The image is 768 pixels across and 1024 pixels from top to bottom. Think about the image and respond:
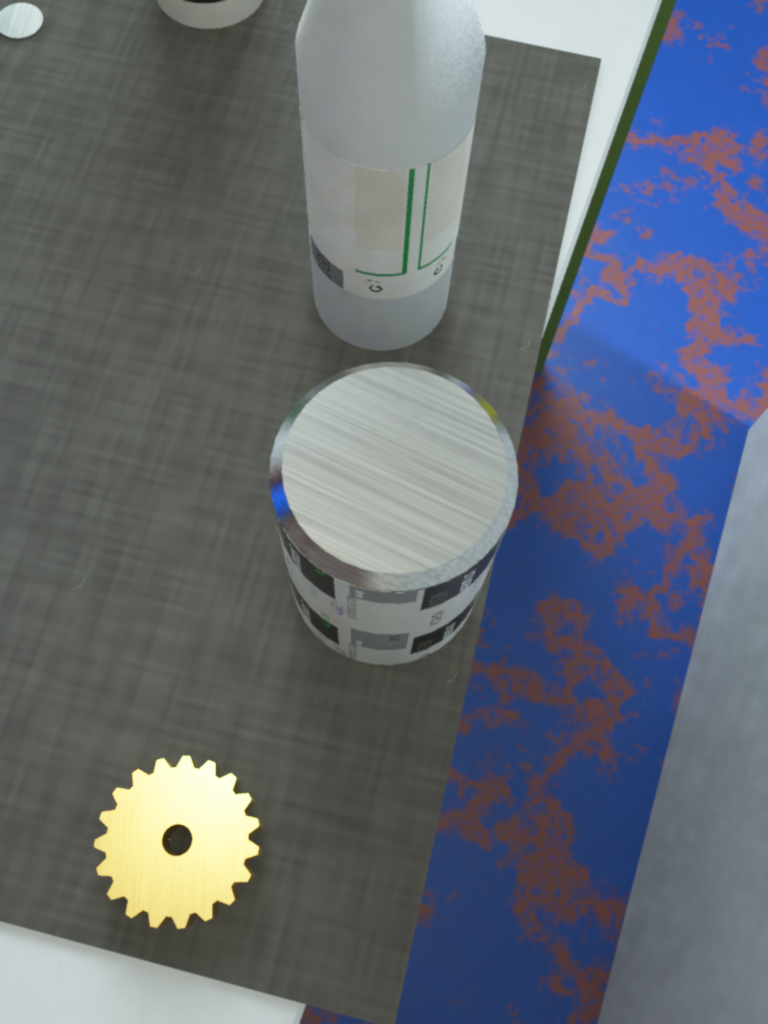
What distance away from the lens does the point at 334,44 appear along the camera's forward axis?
11.15 inches

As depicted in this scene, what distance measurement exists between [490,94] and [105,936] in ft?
1.338

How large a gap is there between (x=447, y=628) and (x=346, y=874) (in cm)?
9.6

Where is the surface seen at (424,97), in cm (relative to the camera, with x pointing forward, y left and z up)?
(29.1, -1.2, 12.5)

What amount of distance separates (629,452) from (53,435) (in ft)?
3.352

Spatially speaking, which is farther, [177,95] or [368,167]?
[177,95]

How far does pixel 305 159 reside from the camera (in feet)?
1.119

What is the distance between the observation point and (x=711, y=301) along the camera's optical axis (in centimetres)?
139.8

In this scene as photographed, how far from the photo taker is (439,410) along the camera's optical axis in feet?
0.953

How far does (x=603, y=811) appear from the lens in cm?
114.3

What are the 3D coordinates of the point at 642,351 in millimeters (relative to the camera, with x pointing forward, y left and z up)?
(1366, -365, 227)

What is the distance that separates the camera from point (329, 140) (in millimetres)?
313

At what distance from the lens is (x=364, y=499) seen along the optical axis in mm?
280

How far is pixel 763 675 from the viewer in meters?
0.925

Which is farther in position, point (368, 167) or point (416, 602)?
point (368, 167)

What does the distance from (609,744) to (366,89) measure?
1.011m

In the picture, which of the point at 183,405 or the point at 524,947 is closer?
the point at 183,405

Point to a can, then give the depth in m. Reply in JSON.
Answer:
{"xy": [390, 507], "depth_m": 0.279}
